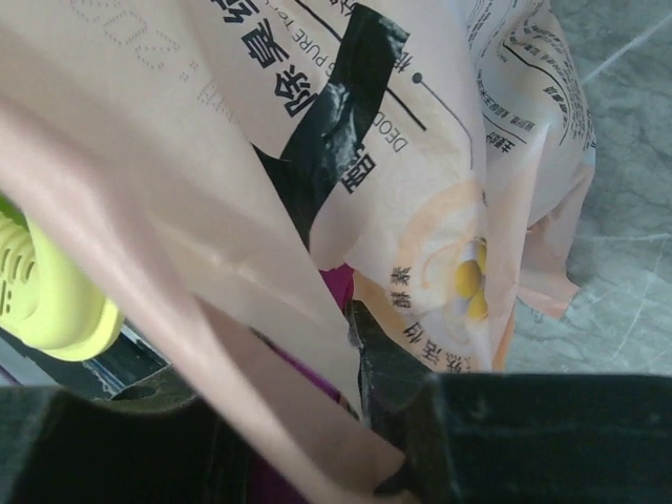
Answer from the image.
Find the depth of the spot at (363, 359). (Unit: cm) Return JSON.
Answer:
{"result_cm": 9.4}
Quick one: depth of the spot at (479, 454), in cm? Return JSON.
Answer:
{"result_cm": 3.1}
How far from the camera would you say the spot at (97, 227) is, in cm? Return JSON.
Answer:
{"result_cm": 6.5}
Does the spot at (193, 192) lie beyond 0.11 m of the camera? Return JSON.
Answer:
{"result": false}
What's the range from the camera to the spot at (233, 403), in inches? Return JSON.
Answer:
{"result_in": 2.6}
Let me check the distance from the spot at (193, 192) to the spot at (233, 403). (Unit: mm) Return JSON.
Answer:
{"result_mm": 39}
